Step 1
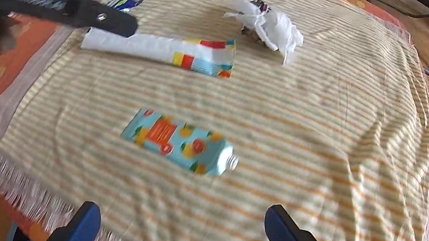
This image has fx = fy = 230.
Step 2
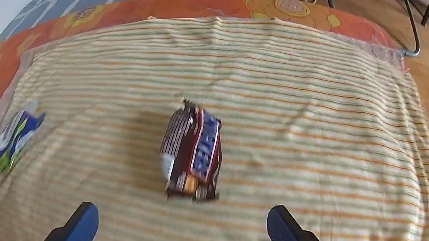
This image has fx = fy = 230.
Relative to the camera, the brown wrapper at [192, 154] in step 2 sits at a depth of eighteen centimetres.
